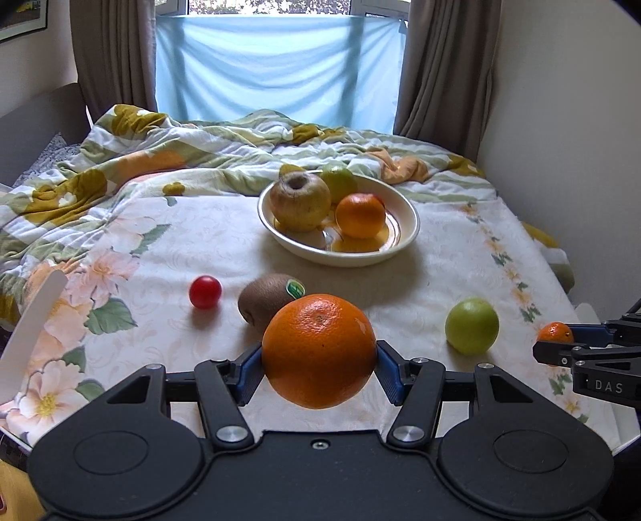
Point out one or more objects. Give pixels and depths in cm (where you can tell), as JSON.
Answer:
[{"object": "wall", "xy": [561, 119]}, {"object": "green fruit", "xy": [339, 180], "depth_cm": 37.4}, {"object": "floral cloth", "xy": [168, 249], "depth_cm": 32.4}, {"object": "cream bowl", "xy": [404, 236]}, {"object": "rumpled quilt", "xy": [159, 152], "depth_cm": 78.0}, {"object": "yellowish apple", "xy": [299, 201], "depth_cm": 30.9}]

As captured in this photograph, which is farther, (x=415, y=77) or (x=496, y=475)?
(x=415, y=77)

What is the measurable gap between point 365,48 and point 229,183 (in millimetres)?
1073

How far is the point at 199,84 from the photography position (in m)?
1.23

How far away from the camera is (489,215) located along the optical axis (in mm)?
438

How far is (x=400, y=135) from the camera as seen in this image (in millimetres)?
1362

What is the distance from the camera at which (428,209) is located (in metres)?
0.45

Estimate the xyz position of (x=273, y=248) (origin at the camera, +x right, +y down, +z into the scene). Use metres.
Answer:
(-0.053, -0.036, 0.336)

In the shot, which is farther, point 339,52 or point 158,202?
point 339,52

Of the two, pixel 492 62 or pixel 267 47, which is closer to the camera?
pixel 492 62

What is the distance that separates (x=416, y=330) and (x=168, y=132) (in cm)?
96.4

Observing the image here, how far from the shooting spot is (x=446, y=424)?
20.2 centimetres

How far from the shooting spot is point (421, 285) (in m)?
0.31

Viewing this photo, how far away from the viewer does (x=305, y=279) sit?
30.5cm

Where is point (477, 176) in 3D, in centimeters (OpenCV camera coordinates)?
(60.2, -39.8, 98.1)

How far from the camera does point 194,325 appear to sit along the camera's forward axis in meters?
0.25

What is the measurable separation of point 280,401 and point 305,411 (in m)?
0.02

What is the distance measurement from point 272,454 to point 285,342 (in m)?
0.06
